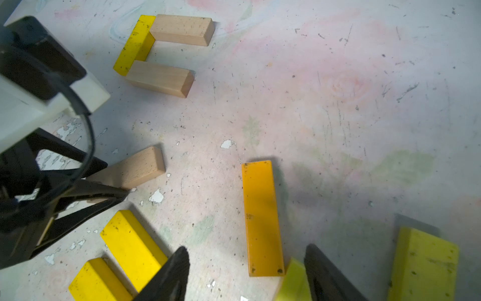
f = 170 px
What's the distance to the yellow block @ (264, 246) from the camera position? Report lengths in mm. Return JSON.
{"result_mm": 143}

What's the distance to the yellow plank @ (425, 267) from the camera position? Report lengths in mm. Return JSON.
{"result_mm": 120}

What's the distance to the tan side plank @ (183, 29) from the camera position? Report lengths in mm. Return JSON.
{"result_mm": 230}

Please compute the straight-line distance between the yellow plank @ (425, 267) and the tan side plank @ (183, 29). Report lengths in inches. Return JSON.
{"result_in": 13.1}

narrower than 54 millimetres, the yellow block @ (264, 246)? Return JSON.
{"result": true}

